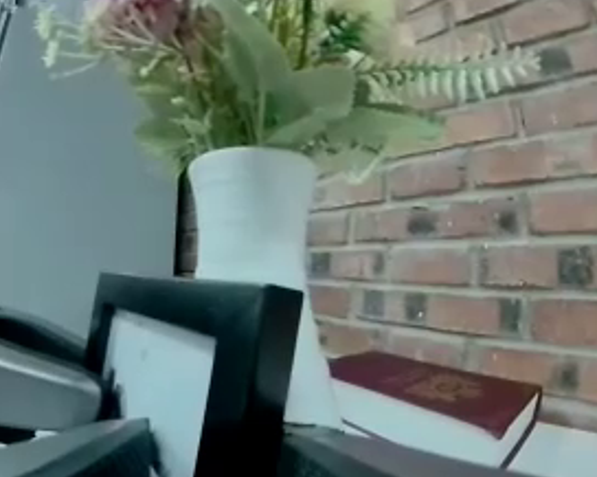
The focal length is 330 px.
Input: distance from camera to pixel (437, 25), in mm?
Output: It's about 458 mm away.
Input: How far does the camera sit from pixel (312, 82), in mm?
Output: It's about 100 mm away.
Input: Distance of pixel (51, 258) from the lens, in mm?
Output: It's 579 mm away.
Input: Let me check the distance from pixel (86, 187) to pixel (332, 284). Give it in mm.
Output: I get 580 mm.
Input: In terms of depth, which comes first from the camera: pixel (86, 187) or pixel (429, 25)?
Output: Pixel (429, 25) is closest.
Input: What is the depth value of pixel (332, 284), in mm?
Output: About 563 mm from the camera.
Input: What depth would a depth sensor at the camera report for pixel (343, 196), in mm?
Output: Roughly 563 mm from the viewpoint.
